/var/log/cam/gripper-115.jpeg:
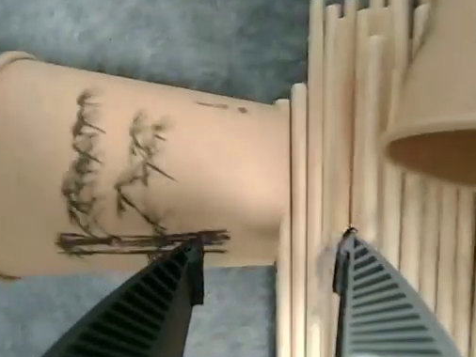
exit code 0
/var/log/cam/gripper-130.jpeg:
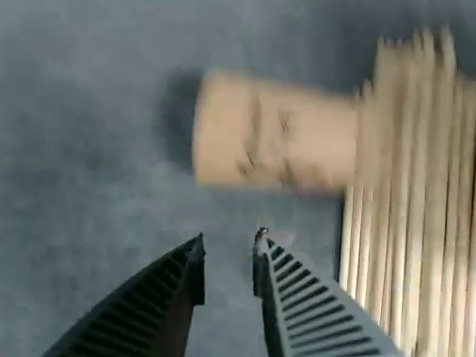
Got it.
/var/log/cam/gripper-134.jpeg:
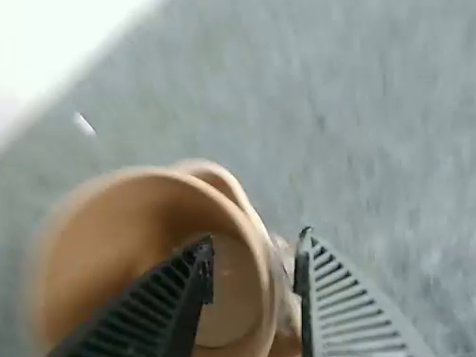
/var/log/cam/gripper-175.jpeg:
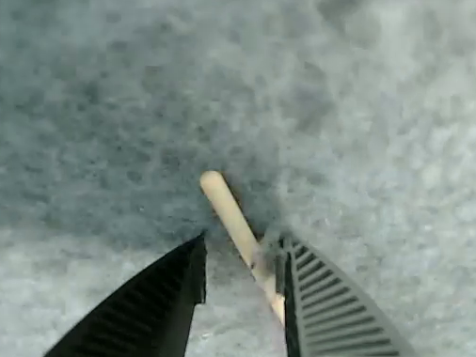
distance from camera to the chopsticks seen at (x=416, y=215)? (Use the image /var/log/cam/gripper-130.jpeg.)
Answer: 26.1 centimeters
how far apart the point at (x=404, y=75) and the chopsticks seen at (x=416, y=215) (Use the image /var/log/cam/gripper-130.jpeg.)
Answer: 8.8 centimeters
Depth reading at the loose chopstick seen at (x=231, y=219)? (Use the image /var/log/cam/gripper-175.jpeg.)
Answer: 10.5 centimeters
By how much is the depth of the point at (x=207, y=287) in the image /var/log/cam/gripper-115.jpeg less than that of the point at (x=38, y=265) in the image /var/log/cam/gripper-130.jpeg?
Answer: 14.8 centimeters
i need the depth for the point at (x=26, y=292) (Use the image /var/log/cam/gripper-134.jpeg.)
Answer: 32.2 centimeters
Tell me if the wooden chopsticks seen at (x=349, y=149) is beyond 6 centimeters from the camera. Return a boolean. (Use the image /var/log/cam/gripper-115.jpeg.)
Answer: true
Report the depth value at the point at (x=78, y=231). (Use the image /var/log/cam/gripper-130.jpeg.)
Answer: 31.4 centimeters
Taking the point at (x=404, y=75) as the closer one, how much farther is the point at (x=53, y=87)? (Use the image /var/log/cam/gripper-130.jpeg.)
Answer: 6.2 centimeters
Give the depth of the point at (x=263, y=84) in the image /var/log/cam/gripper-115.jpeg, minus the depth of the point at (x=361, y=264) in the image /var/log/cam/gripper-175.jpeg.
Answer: 3.7 centimeters
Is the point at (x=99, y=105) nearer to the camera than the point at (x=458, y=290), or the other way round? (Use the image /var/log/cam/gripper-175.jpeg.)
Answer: the point at (x=99, y=105)
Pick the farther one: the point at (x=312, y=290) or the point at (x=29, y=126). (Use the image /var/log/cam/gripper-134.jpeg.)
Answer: the point at (x=29, y=126)
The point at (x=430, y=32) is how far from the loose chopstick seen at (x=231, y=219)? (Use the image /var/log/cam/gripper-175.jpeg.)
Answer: 5.8 centimeters
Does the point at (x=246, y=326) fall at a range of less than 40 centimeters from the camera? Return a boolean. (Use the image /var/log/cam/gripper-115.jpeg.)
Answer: true
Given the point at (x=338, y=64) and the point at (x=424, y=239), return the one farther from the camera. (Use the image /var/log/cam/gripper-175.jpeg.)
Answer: the point at (x=424, y=239)
